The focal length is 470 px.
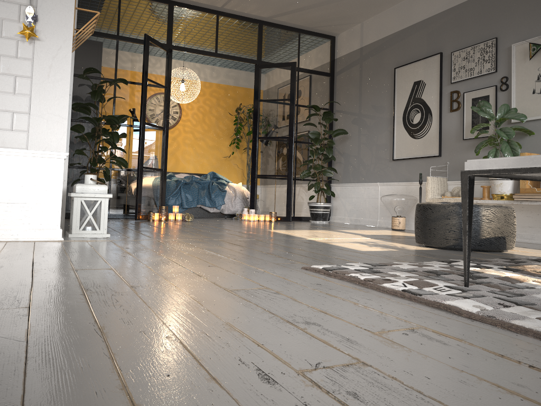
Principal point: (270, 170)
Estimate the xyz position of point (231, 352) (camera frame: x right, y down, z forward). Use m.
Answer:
(-0.08, 0.39, 1.01)

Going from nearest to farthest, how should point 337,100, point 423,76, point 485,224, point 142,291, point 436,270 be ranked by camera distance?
point 142,291 < point 436,270 < point 485,224 < point 423,76 < point 337,100

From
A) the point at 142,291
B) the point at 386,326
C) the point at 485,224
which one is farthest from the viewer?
the point at 485,224

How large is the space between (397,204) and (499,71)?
181 cm

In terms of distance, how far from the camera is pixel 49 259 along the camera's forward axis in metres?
2.26

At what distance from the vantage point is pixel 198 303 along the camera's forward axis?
1.45 m

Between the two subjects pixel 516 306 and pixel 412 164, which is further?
pixel 412 164

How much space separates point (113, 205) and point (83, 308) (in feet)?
16.0

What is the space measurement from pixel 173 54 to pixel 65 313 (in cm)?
807

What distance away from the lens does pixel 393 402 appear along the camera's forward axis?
781 millimetres

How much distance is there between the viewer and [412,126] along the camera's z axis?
5.88 metres

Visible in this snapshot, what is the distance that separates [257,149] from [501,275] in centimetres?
502

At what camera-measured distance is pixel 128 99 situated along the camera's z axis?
6120 mm

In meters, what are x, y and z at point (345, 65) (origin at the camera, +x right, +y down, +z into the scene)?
(1.17, -1.65, 7.31)

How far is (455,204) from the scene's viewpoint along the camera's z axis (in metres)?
3.39

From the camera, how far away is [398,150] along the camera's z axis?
6079 millimetres

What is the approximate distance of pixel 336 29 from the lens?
731cm

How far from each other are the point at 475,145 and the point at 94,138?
4.21 meters

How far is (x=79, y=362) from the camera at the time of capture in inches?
36.2

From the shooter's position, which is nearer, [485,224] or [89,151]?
[485,224]

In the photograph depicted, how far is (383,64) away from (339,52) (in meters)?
1.16

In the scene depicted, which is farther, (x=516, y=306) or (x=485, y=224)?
(x=485, y=224)

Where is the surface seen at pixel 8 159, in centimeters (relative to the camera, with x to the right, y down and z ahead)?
(-171, -7, 305)
